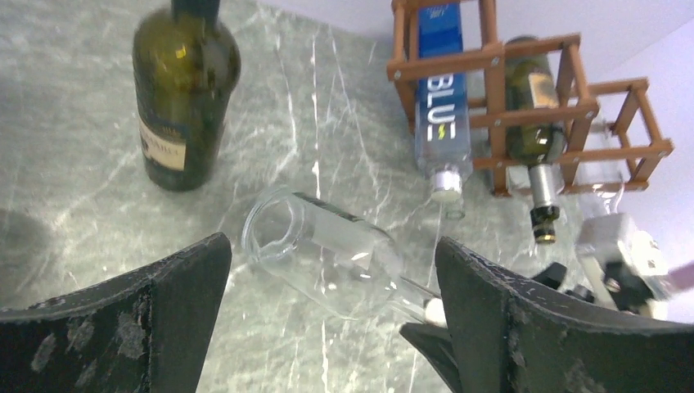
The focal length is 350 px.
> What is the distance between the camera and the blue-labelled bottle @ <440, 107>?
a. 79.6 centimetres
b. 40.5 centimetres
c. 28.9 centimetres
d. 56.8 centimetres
b.
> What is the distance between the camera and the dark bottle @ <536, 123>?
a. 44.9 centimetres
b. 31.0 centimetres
a.
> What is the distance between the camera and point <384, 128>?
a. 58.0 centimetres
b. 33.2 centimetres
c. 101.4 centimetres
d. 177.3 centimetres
a.
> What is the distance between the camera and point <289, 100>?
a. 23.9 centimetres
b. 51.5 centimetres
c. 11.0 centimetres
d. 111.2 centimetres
b.
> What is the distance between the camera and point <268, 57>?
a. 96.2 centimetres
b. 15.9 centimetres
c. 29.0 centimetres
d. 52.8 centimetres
d.
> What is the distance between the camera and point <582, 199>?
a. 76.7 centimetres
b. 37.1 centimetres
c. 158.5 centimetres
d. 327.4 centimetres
a.
